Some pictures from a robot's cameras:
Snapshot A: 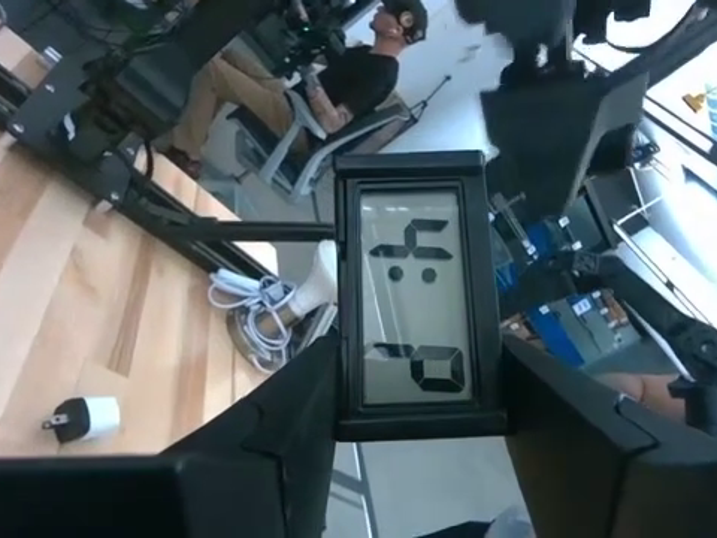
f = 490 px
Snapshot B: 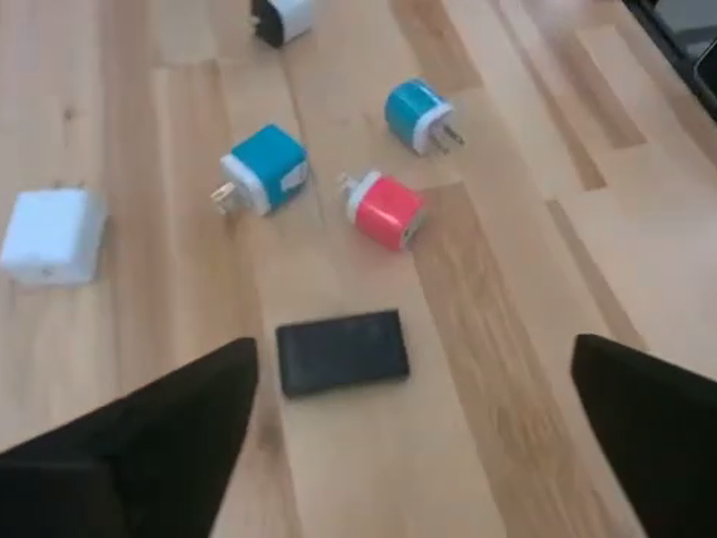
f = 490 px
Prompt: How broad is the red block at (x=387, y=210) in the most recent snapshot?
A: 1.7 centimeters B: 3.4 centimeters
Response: B

